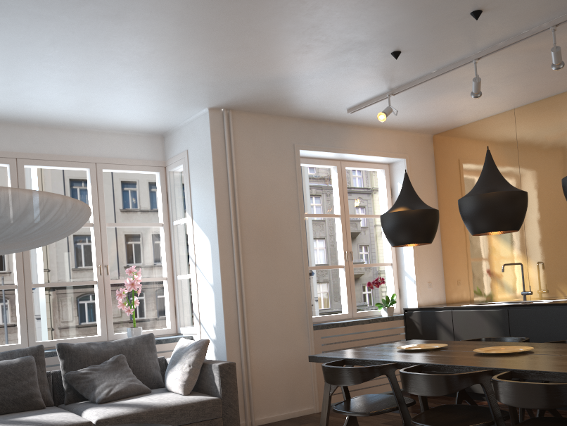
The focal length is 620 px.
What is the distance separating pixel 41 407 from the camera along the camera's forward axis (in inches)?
173

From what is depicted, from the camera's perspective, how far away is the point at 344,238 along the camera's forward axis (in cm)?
649

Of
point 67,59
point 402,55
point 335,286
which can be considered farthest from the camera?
point 335,286

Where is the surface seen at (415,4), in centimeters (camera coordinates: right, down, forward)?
(78, -123, 383)

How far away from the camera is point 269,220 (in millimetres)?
5705

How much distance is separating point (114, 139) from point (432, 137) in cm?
348

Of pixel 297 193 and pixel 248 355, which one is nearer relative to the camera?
pixel 248 355

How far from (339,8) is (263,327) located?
9.30ft

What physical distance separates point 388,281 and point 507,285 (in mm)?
23528

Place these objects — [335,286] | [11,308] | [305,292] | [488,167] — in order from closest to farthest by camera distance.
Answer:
[488,167], [305,292], [11,308], [335,286]

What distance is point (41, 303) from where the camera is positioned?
2697 cm

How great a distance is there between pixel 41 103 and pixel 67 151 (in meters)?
0.73

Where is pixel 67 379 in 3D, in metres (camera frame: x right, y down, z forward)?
(-1.64, 1.26, 4.63)

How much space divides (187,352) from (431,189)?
3.56 metres

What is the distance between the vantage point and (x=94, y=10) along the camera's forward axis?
3.60 m

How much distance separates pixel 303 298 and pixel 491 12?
115 inches

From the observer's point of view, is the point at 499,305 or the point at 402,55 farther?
the point at 499,305

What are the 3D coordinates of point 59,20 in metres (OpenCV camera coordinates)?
(-1.28, -1.09, 3.69)

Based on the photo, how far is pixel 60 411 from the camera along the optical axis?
426cm

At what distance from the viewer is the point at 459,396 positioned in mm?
4665

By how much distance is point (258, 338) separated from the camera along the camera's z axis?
5.45 m

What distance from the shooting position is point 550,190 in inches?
233
